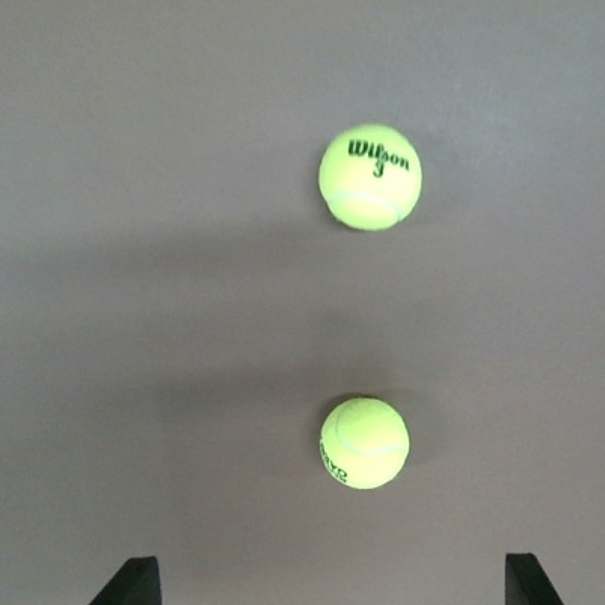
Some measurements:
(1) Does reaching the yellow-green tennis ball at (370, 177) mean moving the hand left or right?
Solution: Right
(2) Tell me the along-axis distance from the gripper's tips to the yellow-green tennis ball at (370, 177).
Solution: 8.4 inches
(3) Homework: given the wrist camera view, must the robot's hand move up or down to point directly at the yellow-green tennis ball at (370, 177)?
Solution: Up
